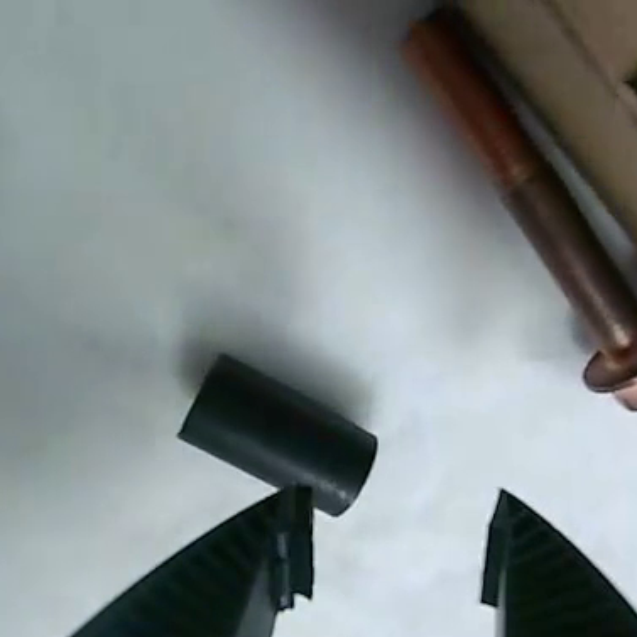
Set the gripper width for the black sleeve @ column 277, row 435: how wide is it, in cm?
My estimate is 1.7 cm.
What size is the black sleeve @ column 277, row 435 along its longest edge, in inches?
My estimate is 1.3 in.
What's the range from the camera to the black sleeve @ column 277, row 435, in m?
Depth: 0.132 m.
